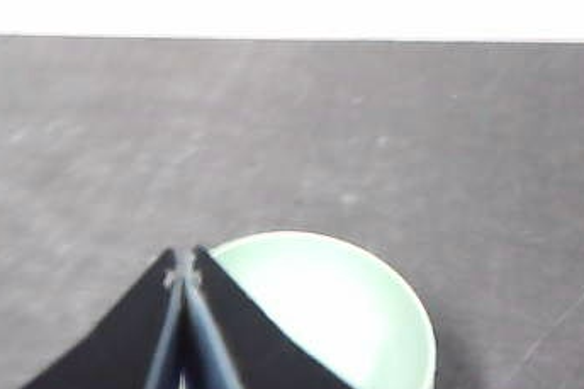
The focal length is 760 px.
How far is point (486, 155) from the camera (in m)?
0.611
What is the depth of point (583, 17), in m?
0.726
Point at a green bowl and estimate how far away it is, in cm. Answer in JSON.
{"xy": [338, 301], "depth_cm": 43.2}
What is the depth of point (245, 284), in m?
0.441
